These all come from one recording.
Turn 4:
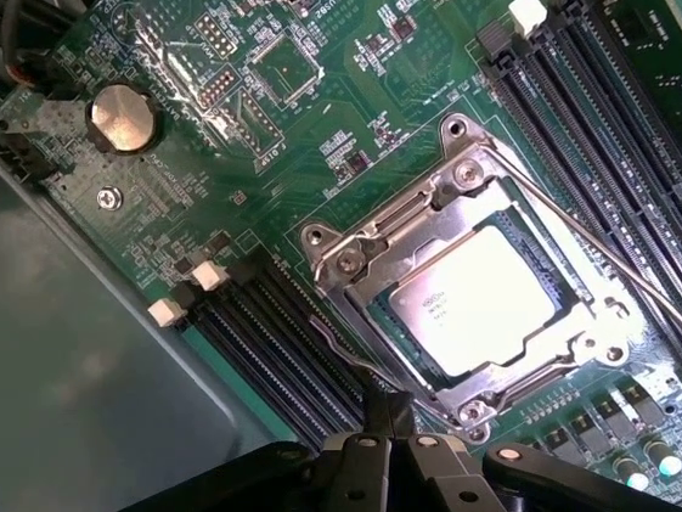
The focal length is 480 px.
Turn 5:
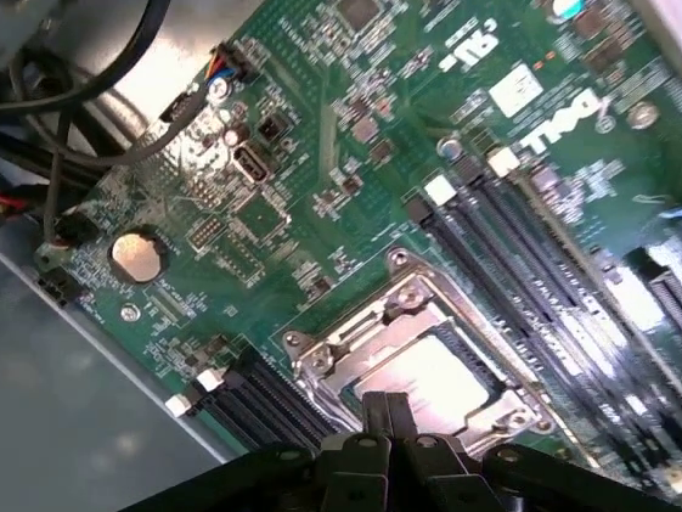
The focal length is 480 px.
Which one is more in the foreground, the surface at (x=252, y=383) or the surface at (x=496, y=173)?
surface at (x=496, y=173)
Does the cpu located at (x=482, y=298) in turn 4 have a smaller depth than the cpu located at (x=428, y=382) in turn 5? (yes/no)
yes
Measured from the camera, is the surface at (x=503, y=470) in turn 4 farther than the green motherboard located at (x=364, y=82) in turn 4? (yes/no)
no
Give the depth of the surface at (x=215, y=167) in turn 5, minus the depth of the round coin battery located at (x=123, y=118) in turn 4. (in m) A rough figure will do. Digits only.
0.03
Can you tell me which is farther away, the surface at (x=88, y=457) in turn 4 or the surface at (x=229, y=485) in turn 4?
surface at (x=88, y=457) in turn 4
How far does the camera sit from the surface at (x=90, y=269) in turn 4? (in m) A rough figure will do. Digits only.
0.16
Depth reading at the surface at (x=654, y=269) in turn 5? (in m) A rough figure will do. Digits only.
0.16
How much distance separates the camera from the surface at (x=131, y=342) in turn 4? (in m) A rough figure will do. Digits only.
0.17
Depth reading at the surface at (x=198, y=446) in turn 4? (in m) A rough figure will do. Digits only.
0.18
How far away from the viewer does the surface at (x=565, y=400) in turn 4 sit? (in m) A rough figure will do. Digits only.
0.17
